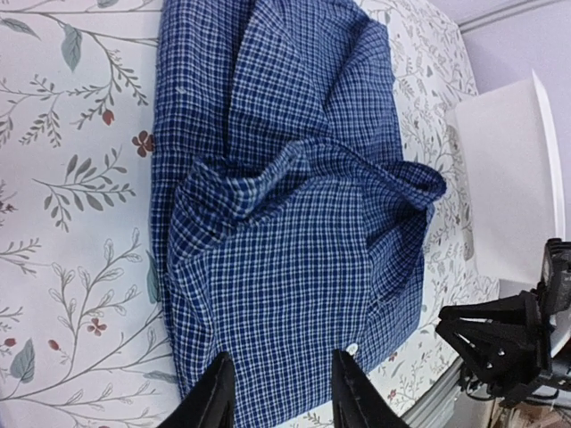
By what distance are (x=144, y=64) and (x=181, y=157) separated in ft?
0.261

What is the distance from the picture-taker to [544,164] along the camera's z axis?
30.5 centimetres

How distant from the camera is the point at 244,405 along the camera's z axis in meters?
0.186

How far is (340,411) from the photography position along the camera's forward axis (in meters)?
0.077

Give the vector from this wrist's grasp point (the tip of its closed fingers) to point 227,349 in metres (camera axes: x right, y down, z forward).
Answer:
(-0.037, 0.040, 0.089)

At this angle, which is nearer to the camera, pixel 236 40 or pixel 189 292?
pixel 189 292

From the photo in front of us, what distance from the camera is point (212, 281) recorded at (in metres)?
0.173

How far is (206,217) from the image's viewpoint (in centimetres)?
13.9

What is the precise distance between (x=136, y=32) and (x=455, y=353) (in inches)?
24.68

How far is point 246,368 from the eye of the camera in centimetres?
18.9

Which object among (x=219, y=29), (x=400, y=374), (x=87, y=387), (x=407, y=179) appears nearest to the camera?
(x=87, y=387)

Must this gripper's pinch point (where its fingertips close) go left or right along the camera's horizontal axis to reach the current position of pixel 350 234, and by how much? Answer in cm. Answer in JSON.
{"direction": "right", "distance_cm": 5.0}

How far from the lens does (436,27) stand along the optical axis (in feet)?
1.578

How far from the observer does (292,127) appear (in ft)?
0.762

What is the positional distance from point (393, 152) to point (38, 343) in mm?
361

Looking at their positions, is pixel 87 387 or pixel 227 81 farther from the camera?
pixel 227 81

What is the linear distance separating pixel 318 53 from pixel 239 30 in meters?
0.090

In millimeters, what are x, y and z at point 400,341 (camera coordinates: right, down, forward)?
(133, 150, 307)

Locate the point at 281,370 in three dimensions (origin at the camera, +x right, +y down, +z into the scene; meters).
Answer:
(-0.001, 0.119, 0.204)

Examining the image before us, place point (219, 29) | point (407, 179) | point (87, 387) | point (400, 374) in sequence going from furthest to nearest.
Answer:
point (400, 374), point (407, 179), point (219, 29), point (87, 387)

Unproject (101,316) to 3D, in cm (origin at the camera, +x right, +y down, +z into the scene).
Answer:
(-11.5, 6.8, 16.2)

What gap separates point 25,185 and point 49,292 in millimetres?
67

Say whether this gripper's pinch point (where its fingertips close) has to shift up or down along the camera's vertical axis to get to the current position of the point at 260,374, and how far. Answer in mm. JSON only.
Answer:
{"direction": "down", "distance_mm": 66}

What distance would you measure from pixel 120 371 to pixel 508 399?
0.300m

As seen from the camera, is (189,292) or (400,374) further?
(400,374)

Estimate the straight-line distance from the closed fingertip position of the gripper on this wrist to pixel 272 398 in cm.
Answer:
13.8

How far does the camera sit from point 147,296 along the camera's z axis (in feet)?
0.593
